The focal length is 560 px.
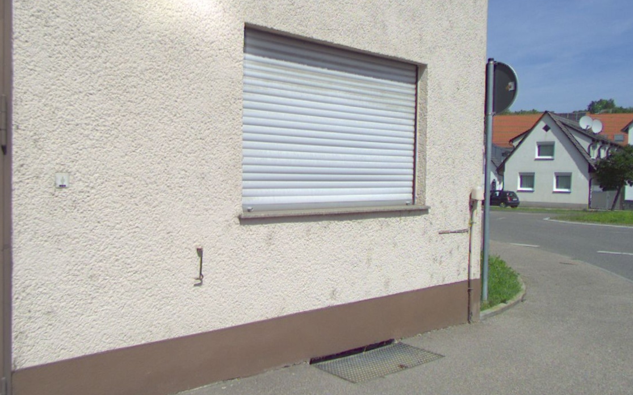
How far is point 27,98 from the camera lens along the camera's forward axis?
274 centimetres

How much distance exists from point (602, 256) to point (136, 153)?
531 inches

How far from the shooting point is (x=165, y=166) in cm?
338

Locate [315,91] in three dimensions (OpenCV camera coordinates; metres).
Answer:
(-0.02, -0.79, 4.43)

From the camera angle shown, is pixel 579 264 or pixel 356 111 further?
pixel 579 264

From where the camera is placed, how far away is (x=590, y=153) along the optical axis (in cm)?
4739

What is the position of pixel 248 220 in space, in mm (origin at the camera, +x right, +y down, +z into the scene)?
(-474, 157, 3891)

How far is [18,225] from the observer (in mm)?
2732

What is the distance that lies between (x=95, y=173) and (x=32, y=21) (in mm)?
846

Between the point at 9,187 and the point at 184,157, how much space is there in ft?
3.67

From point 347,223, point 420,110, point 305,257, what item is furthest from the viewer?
point 420,110

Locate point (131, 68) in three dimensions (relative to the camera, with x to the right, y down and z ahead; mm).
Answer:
(-1089, -735, 3203)

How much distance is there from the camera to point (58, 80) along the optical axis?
9.41ft

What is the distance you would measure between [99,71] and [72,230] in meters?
0.88

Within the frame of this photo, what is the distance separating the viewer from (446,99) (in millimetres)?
5583

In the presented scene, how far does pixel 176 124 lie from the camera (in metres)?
3.42

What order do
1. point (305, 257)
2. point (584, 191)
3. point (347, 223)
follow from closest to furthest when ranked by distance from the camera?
point (305, 257) < point (347, 223) < point (584, 191)

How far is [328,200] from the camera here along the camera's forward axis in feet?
15.2

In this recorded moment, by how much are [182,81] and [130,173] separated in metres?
0.67

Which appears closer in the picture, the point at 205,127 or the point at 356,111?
the point at 205,127

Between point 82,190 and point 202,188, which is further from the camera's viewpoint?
point 202,188

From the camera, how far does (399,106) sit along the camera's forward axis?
5.26 metres

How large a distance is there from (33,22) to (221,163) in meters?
1.44
